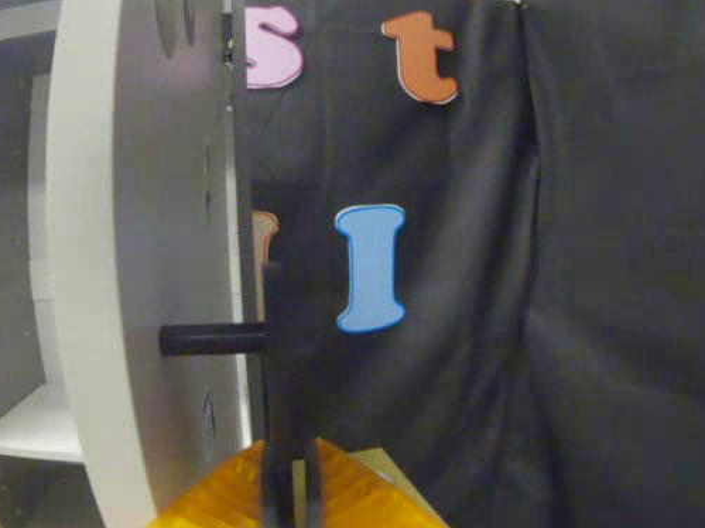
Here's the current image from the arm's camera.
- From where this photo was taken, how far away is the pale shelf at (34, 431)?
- 0.437 m.
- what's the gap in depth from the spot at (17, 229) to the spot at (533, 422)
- Roughly 0.593 m farther from the camera.
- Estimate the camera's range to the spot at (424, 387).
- About 1.149 m from the camera.
